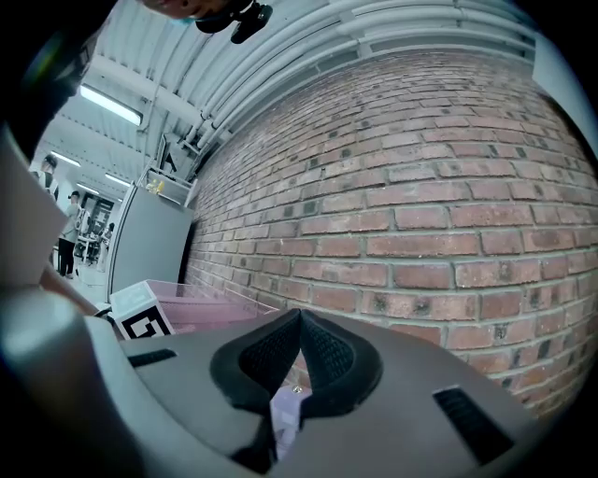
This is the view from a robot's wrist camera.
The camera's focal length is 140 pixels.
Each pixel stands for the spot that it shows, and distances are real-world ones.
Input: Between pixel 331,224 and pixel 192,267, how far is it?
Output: 1088 mm
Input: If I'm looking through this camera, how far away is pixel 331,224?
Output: 352 mm
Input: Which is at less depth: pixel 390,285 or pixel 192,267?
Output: Pixel 390,285
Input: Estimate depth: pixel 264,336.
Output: 65 mm
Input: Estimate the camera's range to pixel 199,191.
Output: 1445 mm
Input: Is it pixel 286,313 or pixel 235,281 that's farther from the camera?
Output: Pixel 235,281
